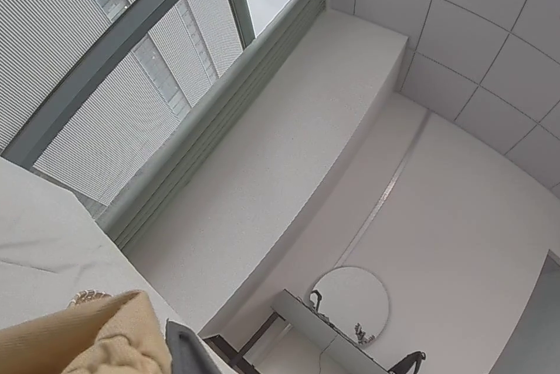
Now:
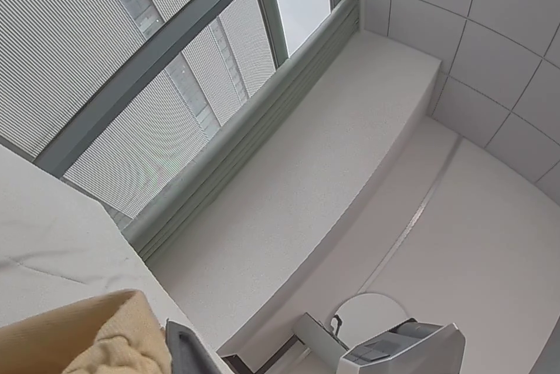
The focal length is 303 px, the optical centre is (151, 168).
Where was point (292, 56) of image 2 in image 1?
[259, 35]
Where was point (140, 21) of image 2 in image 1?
[108, 8]
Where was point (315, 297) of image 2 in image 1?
[292, 273]
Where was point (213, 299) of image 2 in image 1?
[191, 281]
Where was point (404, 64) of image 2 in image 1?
[371, 41]
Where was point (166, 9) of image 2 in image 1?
out of view
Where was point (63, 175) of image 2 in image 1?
[32, 166]
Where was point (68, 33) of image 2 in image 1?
[30, 21]
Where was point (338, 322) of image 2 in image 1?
[317, 296]
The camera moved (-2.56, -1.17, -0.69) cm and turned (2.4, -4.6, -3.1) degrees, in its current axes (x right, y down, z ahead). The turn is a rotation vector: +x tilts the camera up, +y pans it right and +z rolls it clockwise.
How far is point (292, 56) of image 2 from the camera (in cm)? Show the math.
In image 1: (259, 35)
Lens distortion: too large to triangulate
Estimated depth ≈ 195.8 cm
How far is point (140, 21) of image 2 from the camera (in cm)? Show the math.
In image 1: (108, 8)
Lens distortion: too large to triangulate
Estimated depth ≈ 137.1 cm
